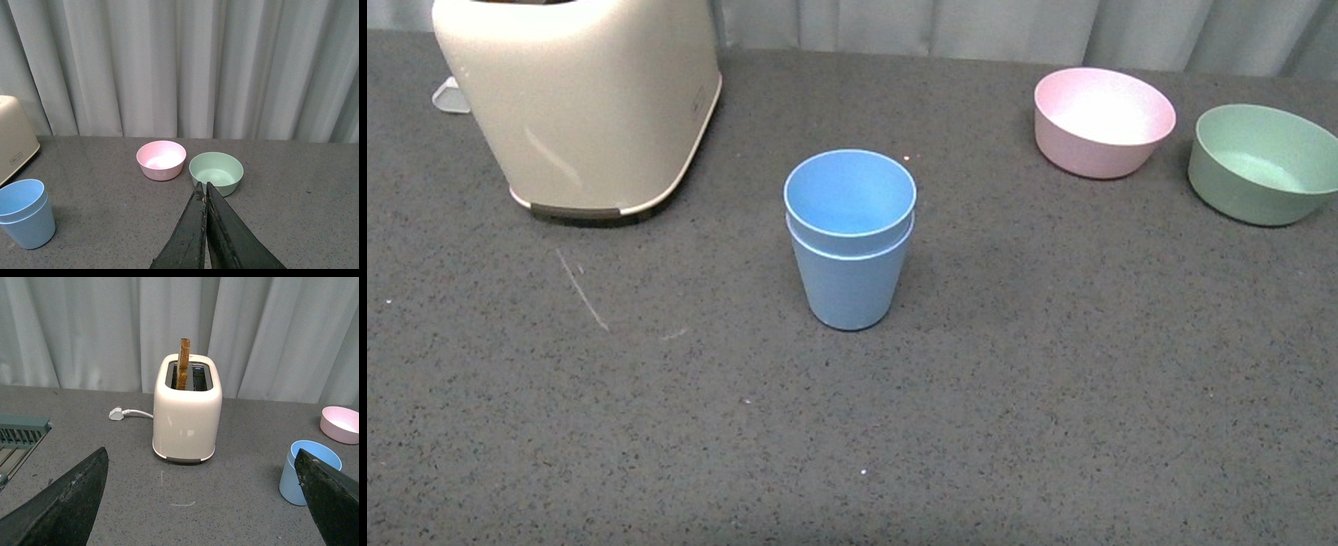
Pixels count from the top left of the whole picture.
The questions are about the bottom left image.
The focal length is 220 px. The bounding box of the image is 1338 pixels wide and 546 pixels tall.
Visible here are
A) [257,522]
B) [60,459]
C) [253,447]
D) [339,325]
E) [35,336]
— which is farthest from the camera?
[35,336]

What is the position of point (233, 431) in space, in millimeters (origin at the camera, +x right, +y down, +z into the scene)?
(140, 43, 578)

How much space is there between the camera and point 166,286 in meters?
0.541

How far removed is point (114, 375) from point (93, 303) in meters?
0.204

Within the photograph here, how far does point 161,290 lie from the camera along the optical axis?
54.6 cm

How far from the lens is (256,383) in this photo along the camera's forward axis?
0.672m

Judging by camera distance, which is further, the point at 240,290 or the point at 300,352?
the point at 300,352

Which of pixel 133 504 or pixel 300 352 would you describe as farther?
pixel 300 352

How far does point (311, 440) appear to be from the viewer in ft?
1.846

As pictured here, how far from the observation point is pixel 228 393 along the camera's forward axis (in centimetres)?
70.9

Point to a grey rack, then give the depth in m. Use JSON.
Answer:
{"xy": [19, 436], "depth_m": 0.567}

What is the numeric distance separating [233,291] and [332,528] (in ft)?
1.859

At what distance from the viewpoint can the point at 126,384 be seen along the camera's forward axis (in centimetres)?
71.1

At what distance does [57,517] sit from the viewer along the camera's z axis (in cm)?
6.5

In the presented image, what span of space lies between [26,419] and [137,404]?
286 millimetres

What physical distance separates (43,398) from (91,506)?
27.47 inches

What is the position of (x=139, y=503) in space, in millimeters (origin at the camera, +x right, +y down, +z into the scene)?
(-69, 155, 388)

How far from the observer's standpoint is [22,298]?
56.5 cm
